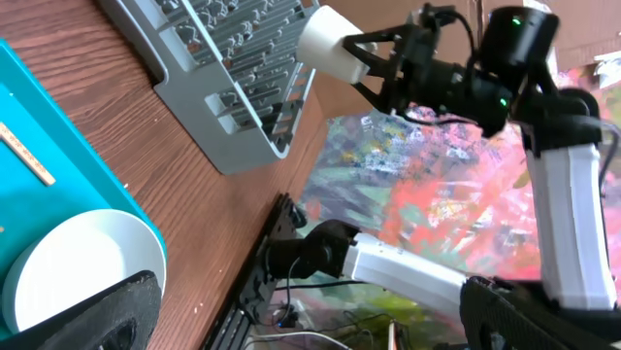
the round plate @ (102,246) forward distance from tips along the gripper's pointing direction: 6.5 in
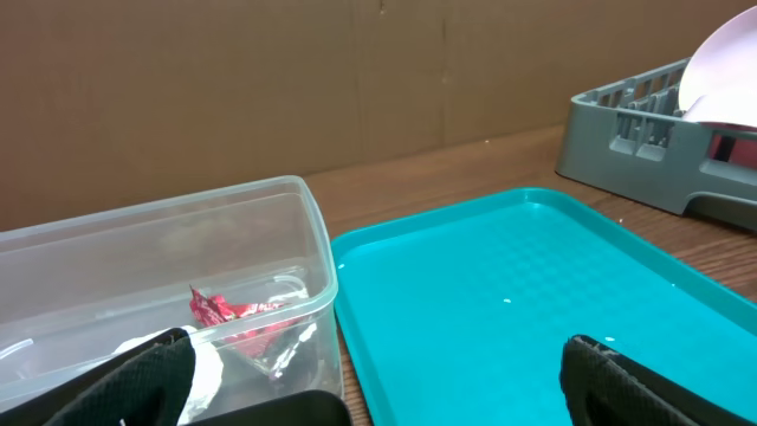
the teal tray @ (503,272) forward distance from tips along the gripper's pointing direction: 9.4 in
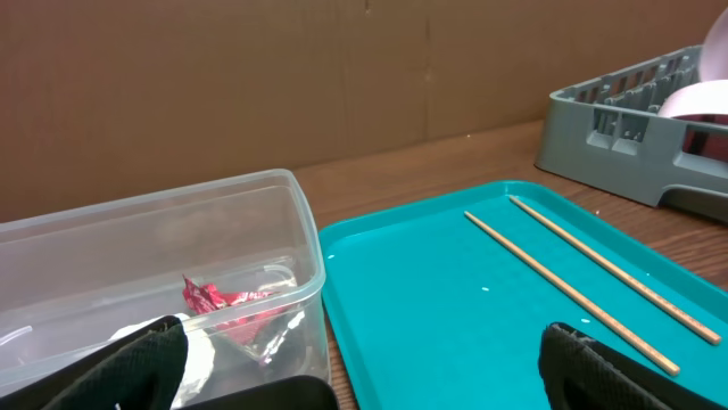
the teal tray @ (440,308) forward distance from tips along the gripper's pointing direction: 7.2 in
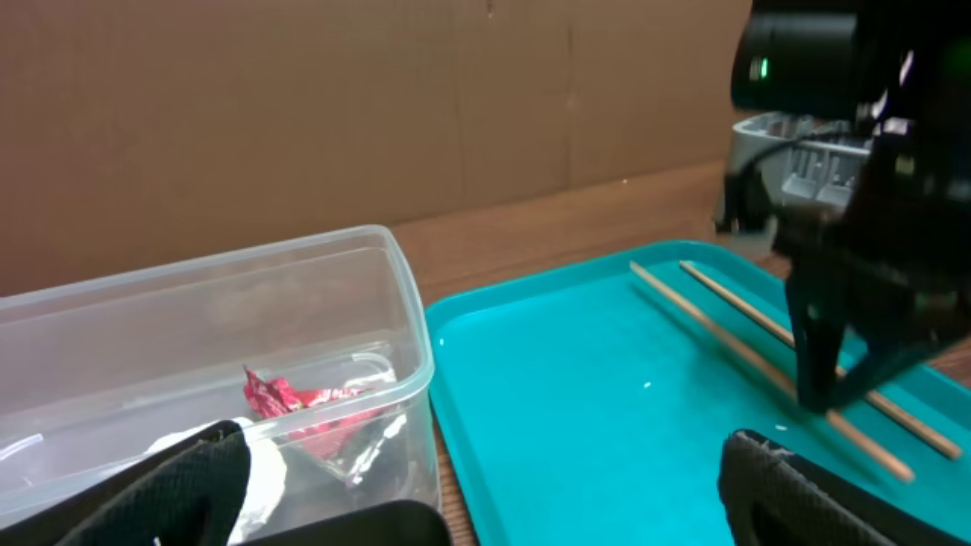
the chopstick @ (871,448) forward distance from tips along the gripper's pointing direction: 5.3 in
